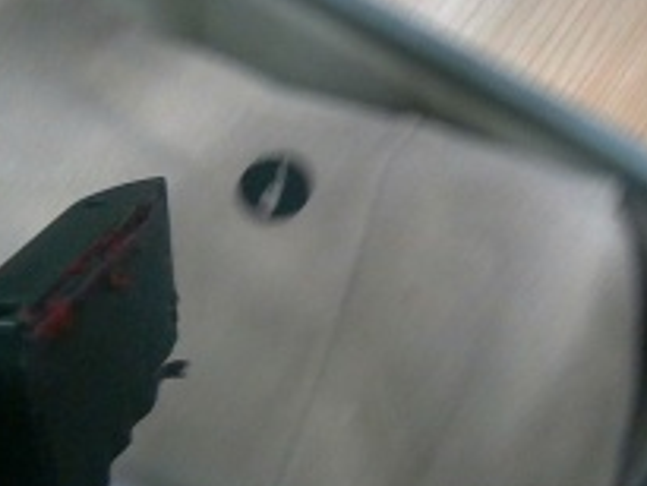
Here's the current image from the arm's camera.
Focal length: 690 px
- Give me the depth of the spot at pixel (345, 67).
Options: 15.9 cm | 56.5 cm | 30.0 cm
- 15.9 cm
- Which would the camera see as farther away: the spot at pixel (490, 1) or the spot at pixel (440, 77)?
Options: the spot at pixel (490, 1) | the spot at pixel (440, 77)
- the spot at pixel (490, 1)
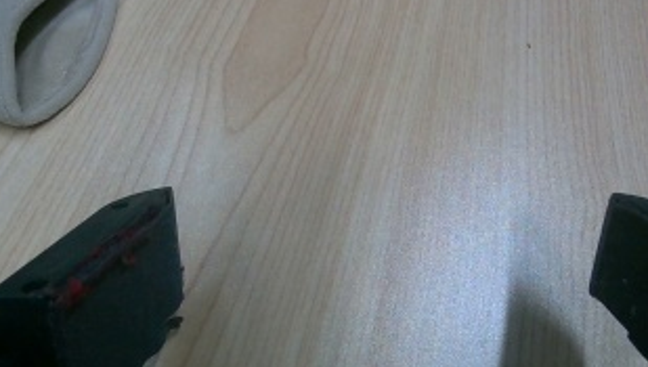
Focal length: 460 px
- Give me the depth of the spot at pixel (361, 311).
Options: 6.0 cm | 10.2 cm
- 10.2 cm
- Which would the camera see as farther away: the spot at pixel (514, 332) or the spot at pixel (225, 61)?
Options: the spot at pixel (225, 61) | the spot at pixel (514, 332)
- the spot at pixel (225, 61)
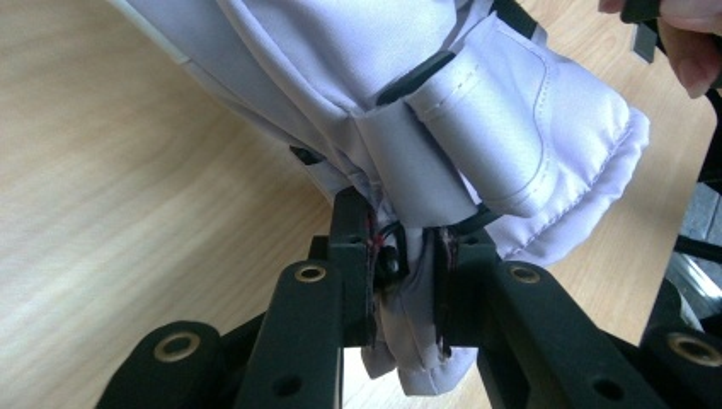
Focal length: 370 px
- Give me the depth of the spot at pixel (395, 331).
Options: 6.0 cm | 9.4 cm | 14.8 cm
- 9.4 cm
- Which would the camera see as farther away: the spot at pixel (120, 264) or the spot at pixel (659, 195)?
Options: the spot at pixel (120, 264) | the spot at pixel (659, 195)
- the spot at pixel (659, 195)
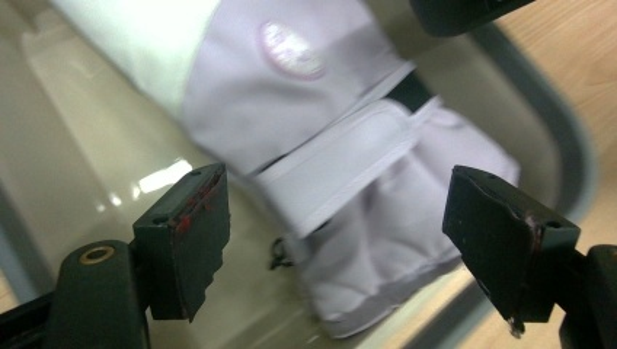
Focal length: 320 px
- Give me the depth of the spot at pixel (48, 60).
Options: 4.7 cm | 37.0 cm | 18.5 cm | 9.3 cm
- 18.5 cm
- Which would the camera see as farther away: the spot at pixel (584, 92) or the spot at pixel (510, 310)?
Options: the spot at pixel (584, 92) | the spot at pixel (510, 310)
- the spot at pixel (584, 92)
